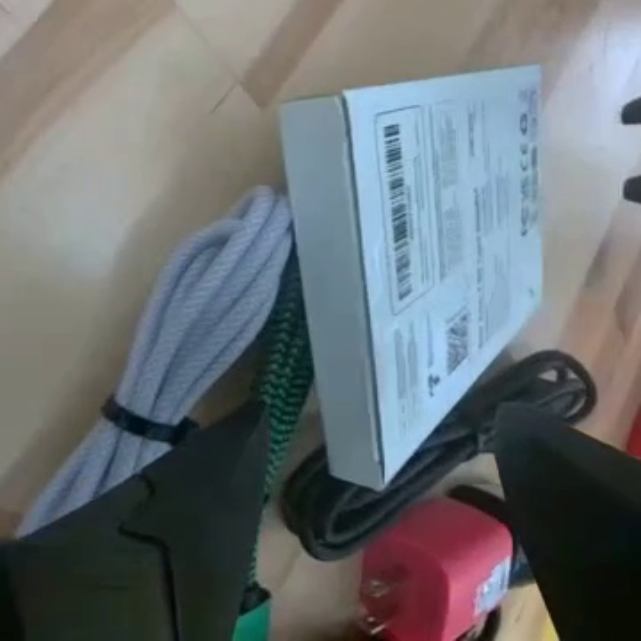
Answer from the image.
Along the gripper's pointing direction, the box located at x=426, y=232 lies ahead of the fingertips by 32 mm.
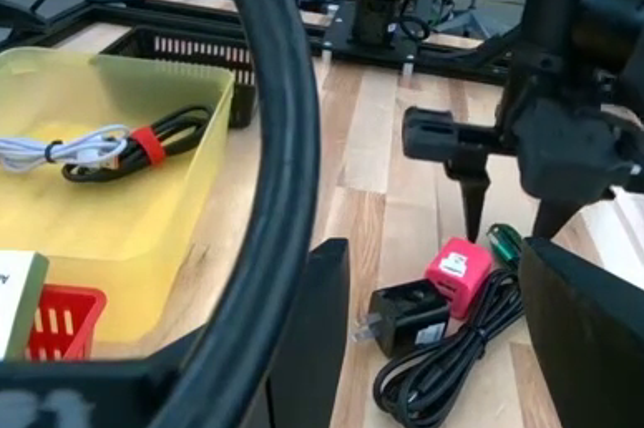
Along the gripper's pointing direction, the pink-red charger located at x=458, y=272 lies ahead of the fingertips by 205 mm.
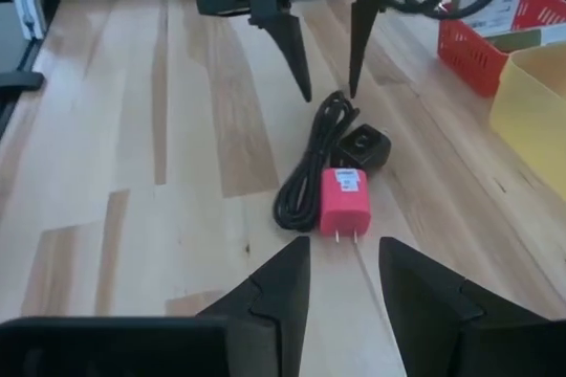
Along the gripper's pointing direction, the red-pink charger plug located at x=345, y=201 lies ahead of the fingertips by 116 mm.
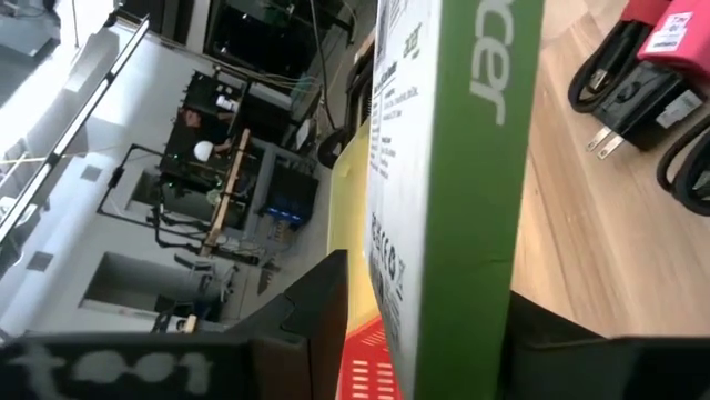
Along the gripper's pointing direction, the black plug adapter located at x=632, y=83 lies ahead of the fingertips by 112 mm.
